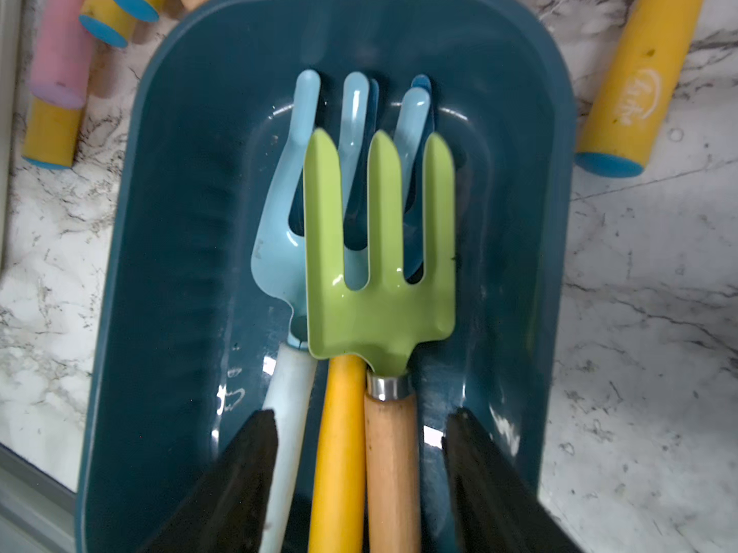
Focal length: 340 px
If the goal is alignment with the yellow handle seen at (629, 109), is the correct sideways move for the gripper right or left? right
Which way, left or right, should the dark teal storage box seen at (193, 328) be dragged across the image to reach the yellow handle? right
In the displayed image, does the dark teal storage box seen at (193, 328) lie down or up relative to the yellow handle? down
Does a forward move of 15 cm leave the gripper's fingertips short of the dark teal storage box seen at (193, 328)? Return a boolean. false
